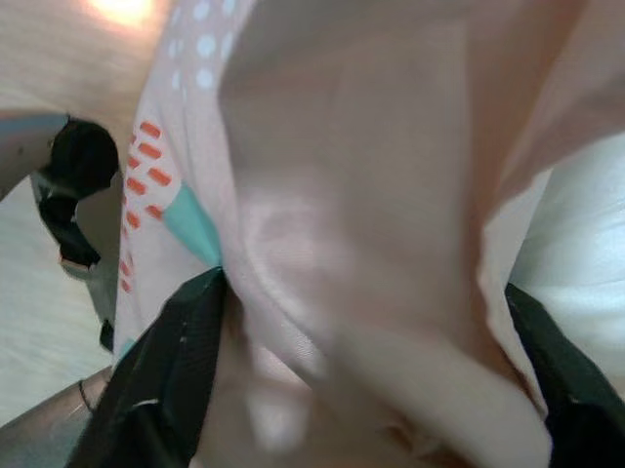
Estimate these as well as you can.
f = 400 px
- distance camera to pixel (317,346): 8.1 centimetres.
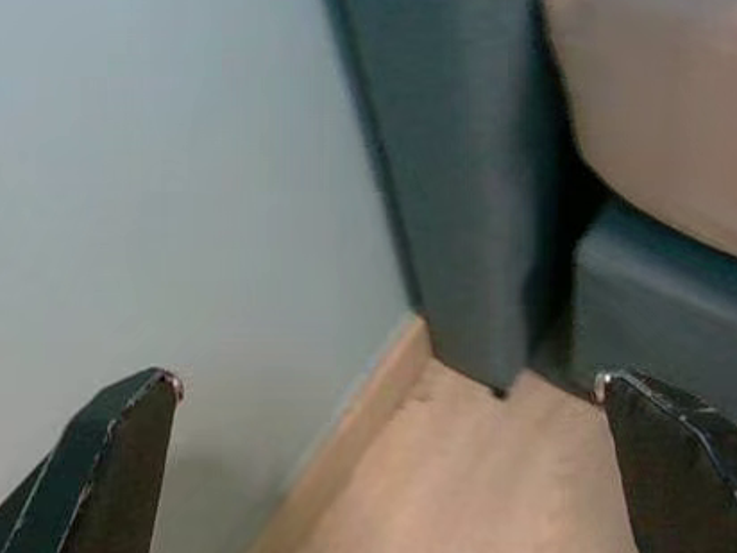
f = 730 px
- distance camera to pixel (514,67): 44.6 centimetres.
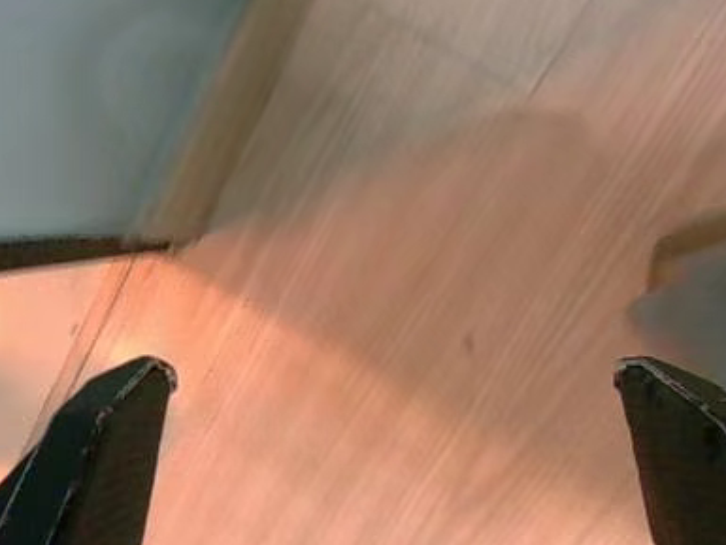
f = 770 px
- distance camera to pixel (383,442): 59.0 centimetres.
